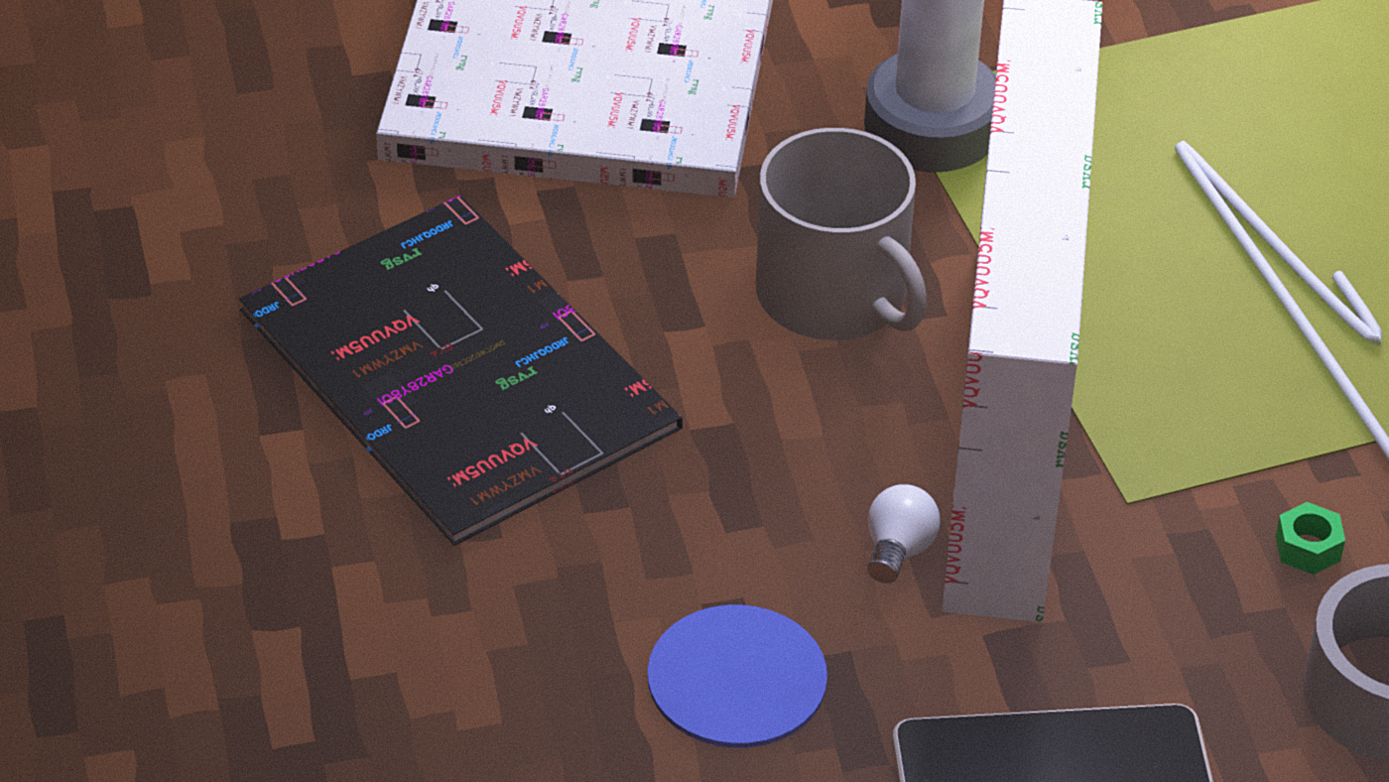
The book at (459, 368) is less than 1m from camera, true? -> no
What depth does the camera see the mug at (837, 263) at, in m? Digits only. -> 2.0
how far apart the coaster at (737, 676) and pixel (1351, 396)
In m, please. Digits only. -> 0.4
